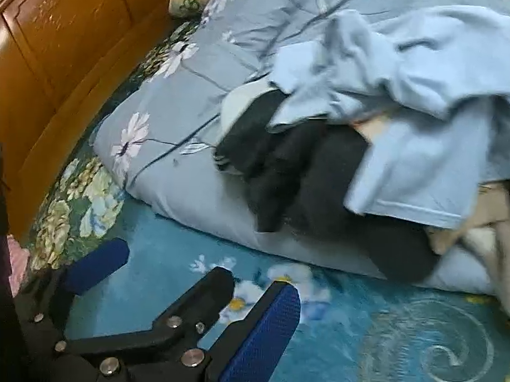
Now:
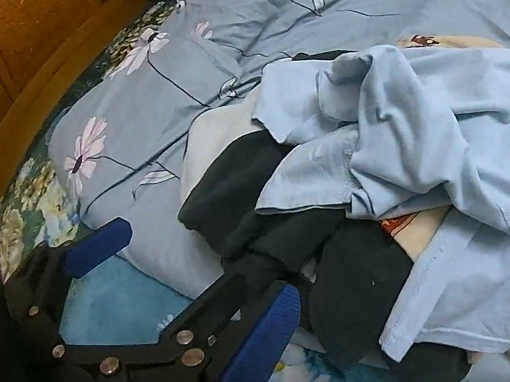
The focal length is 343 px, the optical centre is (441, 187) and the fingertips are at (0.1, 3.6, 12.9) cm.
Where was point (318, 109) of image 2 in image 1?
[314, 68]
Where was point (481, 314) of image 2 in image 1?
[431, 191]
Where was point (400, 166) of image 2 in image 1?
[360, 80]
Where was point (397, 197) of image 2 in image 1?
[360, 102]
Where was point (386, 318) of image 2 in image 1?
[348, 184]
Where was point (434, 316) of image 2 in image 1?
[388, 187]
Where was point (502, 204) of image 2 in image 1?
[427, 94]
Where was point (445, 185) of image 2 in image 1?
[384, 82]
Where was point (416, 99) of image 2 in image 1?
[367, 36]
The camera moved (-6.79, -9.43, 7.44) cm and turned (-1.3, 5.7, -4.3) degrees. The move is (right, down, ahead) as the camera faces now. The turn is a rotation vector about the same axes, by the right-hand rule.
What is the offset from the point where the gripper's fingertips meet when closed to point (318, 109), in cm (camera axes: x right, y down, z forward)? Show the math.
Same point in image 1: (314, 68)
Lens distortion: too large to triangulate
Depth: about 27.0 cm
Right of the camera: about -10.3 cm
Down from the camera: about -6.5 cm
Offset = (right, down, depth) - fingertips = (-10.3, -6.5, 27.0) - (0.1, 3.6, 12.9) = (-10.4, -10.1, 14.1) cm
Between the fingers? no
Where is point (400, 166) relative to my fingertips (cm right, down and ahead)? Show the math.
Same point in image 1: (360, 80)
Lens distortion: too large to triangulate
Depth: about 19.9 cm
Right of the camera = (x - centre x) * depth / focal length = (400 - 441) * 19.9 / 343 = -2.4 cm
Down from the camera = (y - centre y) * depth / focal length = (166 - 187) * 19.9 / 343 = -1.2 cm
Offset = (right, down, depth) - fingertips = (-2.4, -1.2, 19.9) - (0.1, 3.6, 12.9) = (-2.5, -4.8, 7.0) cm
Between the fingers? no
